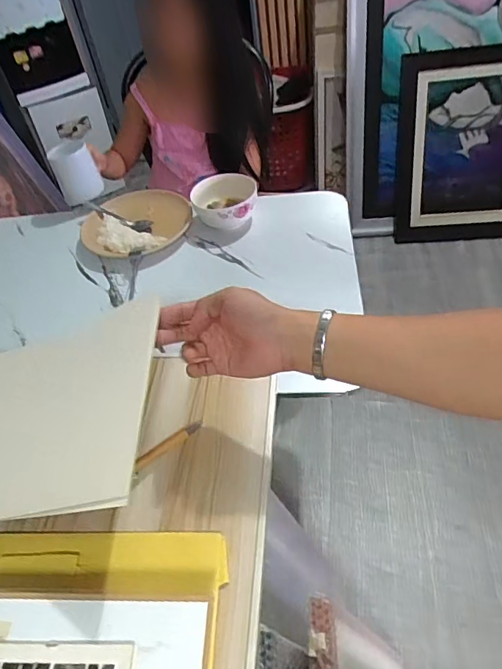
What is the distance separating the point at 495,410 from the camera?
1.166 ft

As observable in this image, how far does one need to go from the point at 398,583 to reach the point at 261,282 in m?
0.748

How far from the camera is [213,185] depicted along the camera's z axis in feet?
3.047

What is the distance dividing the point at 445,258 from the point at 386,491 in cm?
98.6

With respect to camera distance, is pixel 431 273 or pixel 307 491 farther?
pixel 431 273

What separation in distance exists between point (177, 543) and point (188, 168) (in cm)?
95.6

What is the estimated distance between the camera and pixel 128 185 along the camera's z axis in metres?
1.187

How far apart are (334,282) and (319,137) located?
1356mm

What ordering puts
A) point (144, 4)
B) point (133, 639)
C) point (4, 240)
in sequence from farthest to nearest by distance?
point (144, 4) > point (4, 240) > point (133, 639)

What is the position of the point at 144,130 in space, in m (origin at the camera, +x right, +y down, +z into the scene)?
(-0.254, -0.489, 1.145)

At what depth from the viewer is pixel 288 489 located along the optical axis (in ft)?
3.990

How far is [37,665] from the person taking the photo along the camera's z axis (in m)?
0.361

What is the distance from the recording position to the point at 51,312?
0.832m

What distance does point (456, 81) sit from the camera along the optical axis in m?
1.635

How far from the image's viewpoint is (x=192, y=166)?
3.847 feet

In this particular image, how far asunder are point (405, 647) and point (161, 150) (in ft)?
4.032

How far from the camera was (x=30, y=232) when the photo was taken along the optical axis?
101.0 cm

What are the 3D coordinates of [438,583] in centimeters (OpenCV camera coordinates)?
(41.4, 55.0, 105.7)

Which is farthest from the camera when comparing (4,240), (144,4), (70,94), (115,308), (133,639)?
(70,94)

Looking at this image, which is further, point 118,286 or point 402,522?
point 402,522

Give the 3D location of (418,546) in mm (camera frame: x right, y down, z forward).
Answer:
(390, 495, 1115)

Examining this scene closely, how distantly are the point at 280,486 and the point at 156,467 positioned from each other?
2.562ft

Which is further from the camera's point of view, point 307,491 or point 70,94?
point 70,94
